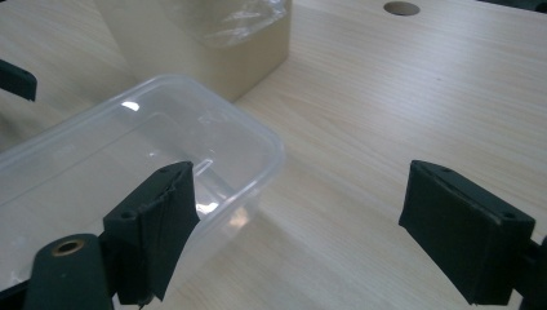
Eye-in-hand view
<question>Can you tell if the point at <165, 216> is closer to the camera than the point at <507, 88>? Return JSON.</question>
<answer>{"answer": true}</answer>
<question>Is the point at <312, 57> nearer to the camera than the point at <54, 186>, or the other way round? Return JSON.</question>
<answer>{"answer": "point at <54, 186>"}</answer>
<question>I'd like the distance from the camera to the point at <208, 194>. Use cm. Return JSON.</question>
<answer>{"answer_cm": 20.8}</answer>
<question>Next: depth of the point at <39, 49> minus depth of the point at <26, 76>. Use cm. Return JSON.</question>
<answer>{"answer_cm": 11.0}</answer>
